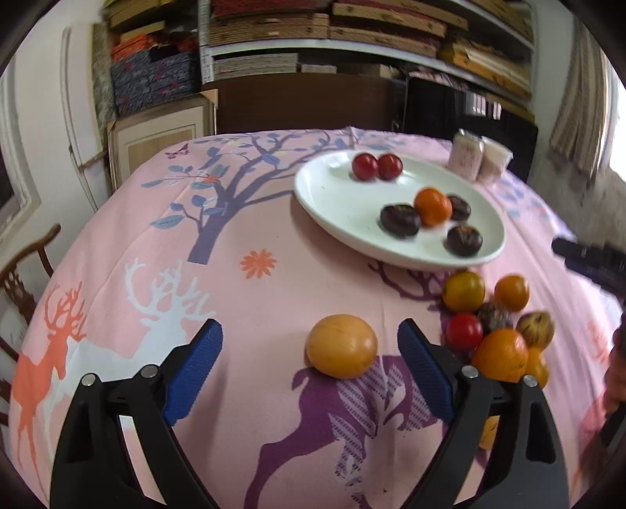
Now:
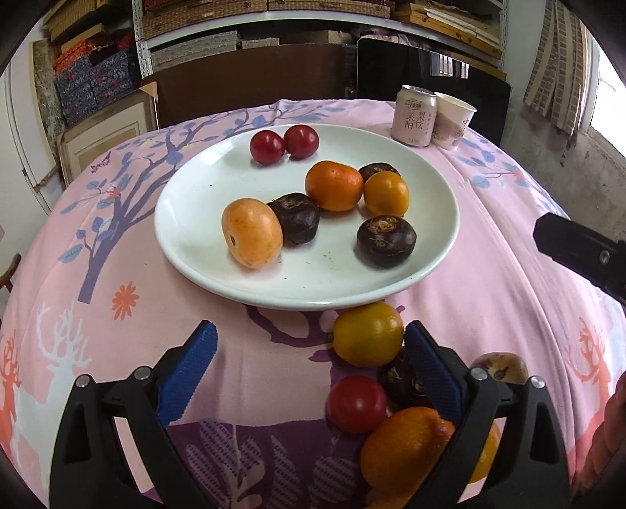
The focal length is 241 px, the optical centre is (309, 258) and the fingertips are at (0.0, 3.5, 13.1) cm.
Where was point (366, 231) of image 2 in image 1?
[454, 232]
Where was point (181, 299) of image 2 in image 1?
[323, 266]
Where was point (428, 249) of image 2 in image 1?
[488, 249]
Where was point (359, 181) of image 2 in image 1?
[449, 205]
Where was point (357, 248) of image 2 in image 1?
[446, 243]
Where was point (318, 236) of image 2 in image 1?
[418, 234]
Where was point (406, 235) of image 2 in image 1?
[478, 237]
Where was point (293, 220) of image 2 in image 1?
[406, 220]
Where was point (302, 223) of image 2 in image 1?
[412, 223]
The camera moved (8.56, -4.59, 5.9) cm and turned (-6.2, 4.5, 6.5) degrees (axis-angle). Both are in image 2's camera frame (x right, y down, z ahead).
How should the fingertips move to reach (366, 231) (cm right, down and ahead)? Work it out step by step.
Same point in image 1: (454, 232)
Lens distortion: too large to triangulate
Depth: about 15.3 cm
Right of the camera = (x - centre x) * depth / focal length = (366 - 309) * 15.3 / 241 = 3.6 cm
Down from the camera = (y - centre y) * depth / focal length = (231 - 258) * 15.3 / 241 = -1.7 cm
From the fingertips = (right, down, depth) - fingertips = (3.6, -1.7, 15.3) - (0.0, 3.5, 13.1) = (3.6, -5.2, 2.2) cm
Is that point where the fingertips would close? no
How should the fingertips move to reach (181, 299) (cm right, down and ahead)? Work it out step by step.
Same point in image 1: (323, 266)
Lens distortion: too large to triangulate
Depth: about 15.3 cm
Right of the camera: about -9.1 cm
Down from the camera: about 2.9 cm
From the fingertips = (right, down, depth) - fingertips = (-9.1, 2.9, 15.3) - (0.0, 3.5, 13.1) = (-9.1, -0.6, 2.2) cm
Is that point where the fingertips would close? no
